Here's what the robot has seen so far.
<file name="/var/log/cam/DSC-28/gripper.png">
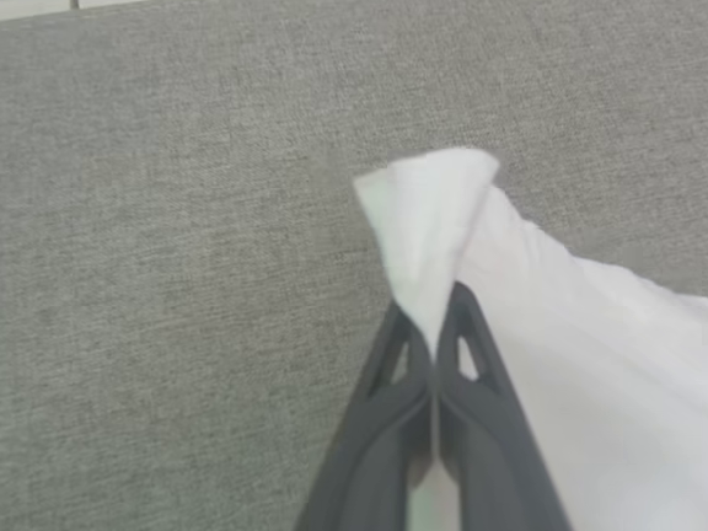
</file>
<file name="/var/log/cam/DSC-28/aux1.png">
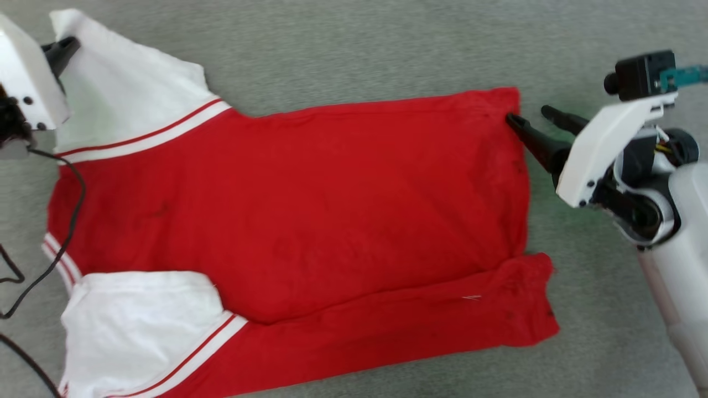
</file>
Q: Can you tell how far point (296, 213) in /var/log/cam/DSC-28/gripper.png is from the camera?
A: Approx. 192 mm
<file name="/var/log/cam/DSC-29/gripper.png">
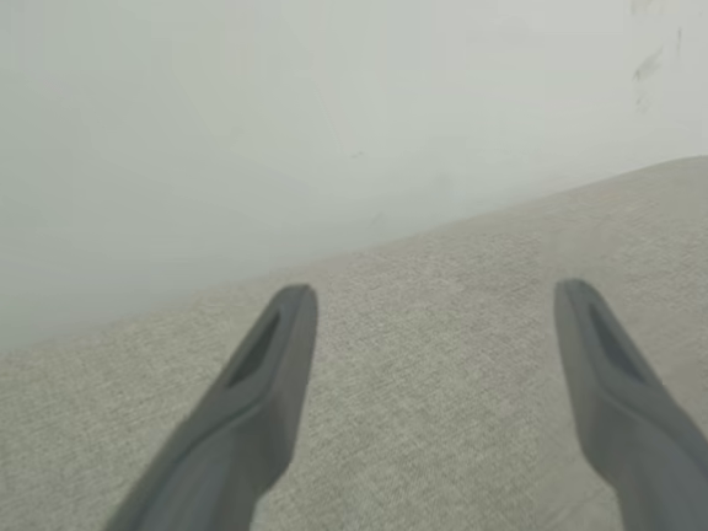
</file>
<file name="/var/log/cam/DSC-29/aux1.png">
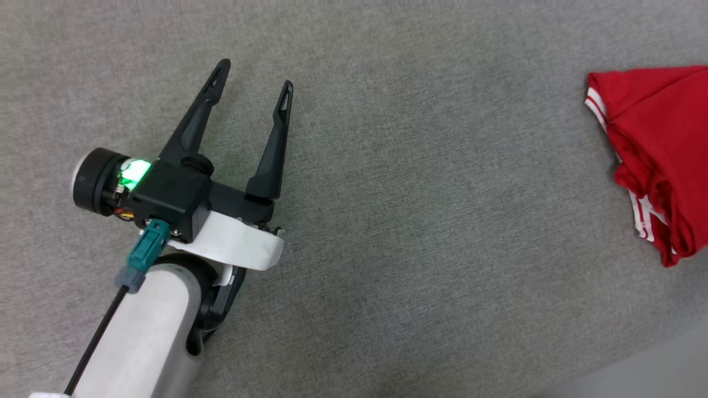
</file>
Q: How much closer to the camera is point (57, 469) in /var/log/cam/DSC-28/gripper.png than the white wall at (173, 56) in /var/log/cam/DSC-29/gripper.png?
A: 247 mm
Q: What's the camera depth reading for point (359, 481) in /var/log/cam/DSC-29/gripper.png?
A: Approx. 191 mm
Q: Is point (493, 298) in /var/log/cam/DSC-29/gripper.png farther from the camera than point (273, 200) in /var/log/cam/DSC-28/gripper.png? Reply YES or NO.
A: YES
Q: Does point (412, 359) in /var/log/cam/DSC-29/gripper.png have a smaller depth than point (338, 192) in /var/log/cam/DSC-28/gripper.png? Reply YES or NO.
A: NO
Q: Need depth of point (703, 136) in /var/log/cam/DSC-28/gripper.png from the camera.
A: Approx. 197 mm
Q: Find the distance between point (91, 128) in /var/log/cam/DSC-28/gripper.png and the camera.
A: Approx. 206 mm
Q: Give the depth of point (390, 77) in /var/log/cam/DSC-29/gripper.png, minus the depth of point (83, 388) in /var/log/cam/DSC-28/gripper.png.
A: 319 mm
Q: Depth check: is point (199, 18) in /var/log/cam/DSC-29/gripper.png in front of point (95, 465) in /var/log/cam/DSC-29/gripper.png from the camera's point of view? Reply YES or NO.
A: NO
